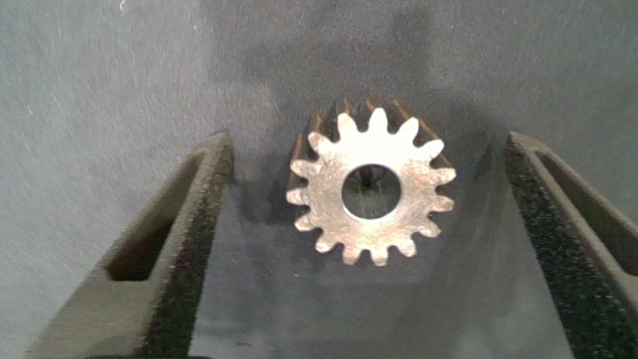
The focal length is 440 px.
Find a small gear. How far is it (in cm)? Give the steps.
Position in the image: (341, 151)
Edge pixels: (290, 178), (440, 185)
Size in pixels = √((440 - 290)² + (185 - 178)²) = 150 px
True size ≈ 3.8 cm
Depth = focal length · true size / size in pixels = 440 · 3.8 / 150 = 11.1 cm
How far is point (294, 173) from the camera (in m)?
0.115
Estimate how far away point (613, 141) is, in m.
0.130
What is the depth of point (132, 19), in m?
0.119
